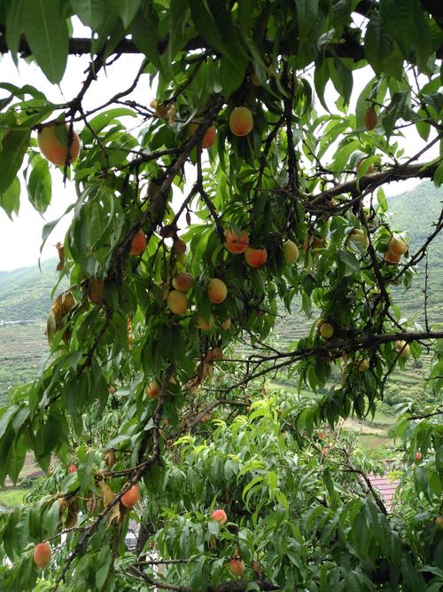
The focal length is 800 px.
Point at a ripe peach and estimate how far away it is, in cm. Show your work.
Pixel: (58, 144)
Edges: (40, 130), (76, 158)
Size in pixels = √((76 - 40)² + (158 - 130)²) = 46 px
Physical size ≈ 6.6 cm
Depth = focal length · physical size / size in pixels = 800 · 6.6 / 46 = 114.8 cm
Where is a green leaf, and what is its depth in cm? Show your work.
Pixel: (376, 43)
Edges: (375, 11), (378, 74)
Size in pixels = √((378 - 375)² + (74 - 11)²) = 63 px
Physical size ≈ 8.1 cm
Depth = focal length · physical size / size in pixels = 800 · 8.1 / 63 = 102.9 cm
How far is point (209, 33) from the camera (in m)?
0.861
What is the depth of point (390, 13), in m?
0.955
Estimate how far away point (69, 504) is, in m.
1.590
